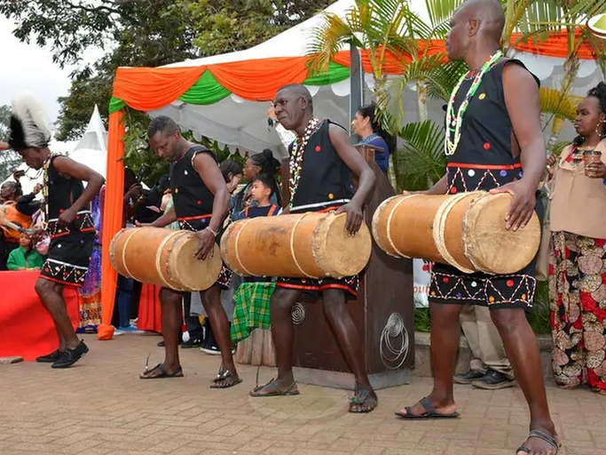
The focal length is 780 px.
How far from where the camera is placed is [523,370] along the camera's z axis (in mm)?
3525

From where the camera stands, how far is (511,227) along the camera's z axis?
3.38m

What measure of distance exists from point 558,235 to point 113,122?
5.40 meters

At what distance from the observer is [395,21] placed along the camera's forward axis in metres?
7.08

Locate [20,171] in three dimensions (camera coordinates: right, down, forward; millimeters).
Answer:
(-3861, -759, 10680)

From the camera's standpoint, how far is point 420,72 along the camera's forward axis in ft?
23.2

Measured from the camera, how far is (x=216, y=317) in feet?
18.5

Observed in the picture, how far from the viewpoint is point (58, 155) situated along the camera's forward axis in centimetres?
668

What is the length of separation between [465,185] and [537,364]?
91 cm

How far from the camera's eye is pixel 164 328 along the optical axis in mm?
5880

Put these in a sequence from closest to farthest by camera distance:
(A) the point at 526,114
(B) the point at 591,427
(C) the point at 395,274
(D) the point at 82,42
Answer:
1. (A) the point at 526,114
2. (B) the point at 591,427
3. (C) the point at 395,274
4. (D) the point at 82,42

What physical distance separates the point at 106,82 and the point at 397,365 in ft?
65.0

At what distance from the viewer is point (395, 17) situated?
23.5ft

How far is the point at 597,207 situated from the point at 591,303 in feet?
2.17

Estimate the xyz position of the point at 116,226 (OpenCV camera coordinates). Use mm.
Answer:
(-2119, -15, 8862)

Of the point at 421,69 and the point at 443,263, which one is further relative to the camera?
the point at 421,69

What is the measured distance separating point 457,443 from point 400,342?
189cm

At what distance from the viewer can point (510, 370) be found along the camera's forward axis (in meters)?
5.56

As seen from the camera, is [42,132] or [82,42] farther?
[82,42]

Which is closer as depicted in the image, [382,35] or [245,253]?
[245,253]

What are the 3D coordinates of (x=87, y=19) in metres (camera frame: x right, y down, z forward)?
(-6.70, -6.44, 24.24)

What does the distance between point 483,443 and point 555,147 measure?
3.90 meters

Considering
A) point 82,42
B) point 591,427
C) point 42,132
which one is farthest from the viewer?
point 82,42
